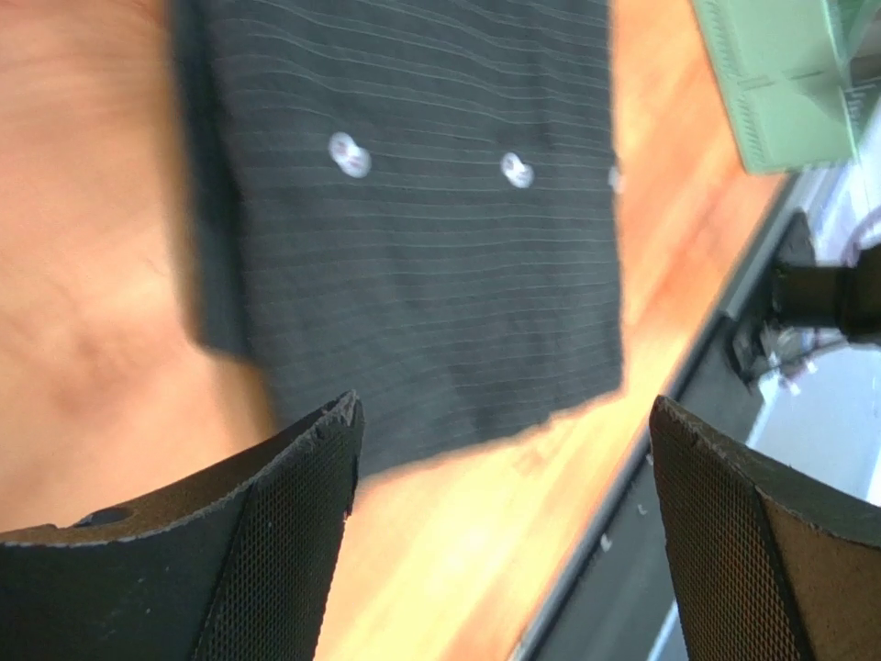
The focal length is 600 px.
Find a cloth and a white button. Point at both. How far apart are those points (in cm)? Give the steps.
Cloth: at (411, 113), depth ≈ 25.8 cm
White button: at (350, 154), depth ≈ 23.7 cm
Offset across the image ≈ 3.2 cm
Depth offset = 25.8 - 23.7 = 2.1 cm
Total distance = √(offset across the image² + depth offset²) = √(3.2² + 2.1²) = 3.8 cm
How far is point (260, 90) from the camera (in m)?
0.211
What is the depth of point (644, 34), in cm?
40.3
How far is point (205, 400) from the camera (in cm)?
22.3
